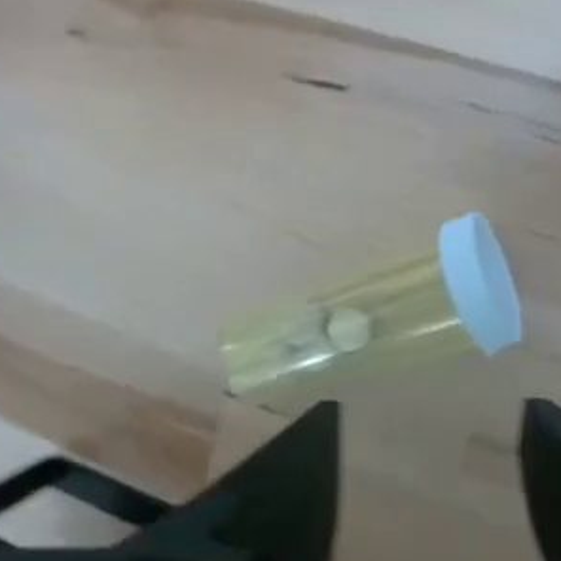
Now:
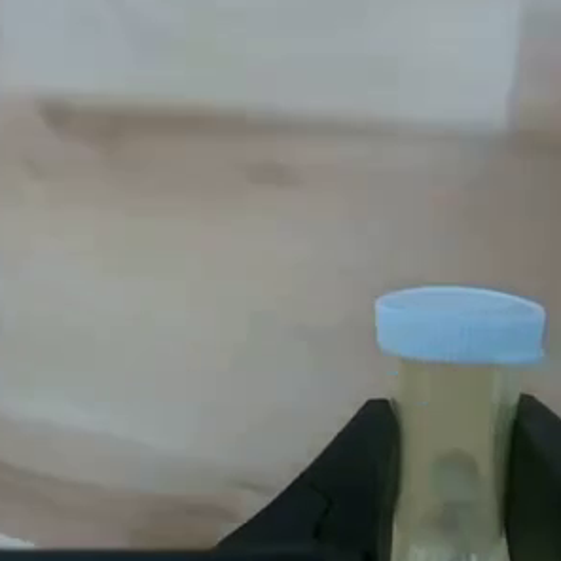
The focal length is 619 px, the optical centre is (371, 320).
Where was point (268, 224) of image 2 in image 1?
[314, 136]
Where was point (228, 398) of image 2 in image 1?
[238, 305]
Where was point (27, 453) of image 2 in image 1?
[24, 329]
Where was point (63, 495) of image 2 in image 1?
[53, 377]
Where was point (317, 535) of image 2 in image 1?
on the gripper
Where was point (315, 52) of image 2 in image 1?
out of view
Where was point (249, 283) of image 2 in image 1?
[283, 192]
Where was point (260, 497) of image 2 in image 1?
[251, 409]
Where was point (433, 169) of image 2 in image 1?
[488, 109]
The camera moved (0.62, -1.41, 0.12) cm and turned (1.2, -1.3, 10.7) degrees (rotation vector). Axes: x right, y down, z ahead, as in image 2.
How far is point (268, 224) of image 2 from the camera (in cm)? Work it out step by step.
Same point in image 1: (314, 136)
Lens distortion: small
Without the rotation = (314, 136) rotated by (-1.2, 1.3, -10.7) degrees = (297, 163)
Parallax in y = 163 − 224 = -61 px
Pixels from centre = 163 − 320 = -157 px
Depth = (focal length × move down − pixels from centre × move ahead) / parallax = (619 × (-1.41) − (-157) × 0.12) / (-61) = (-872.79 − (-18.84)) / (-61) = -853.95 / (-61) = 14.0 cm
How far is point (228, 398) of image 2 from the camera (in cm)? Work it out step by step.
Same point in image 1: (238, 305)
Lens distortion: small
Without the rotation = (238, 305) rotated by (-1.2, 1.3, -10.7) degrees = (253, 341)
Parallax in y = 341 − 398 = -57 px
Pixels from centre = 341 − 320 = 21 px
Depth = (focal length × move down − pixels from centre × move ahead) / parallax = (619 × (-1.41) − 21 × 0.12) / (-57) = (-872.79 − 2.52) / (-57) = -875.31 / (-57) = 15.4 cm
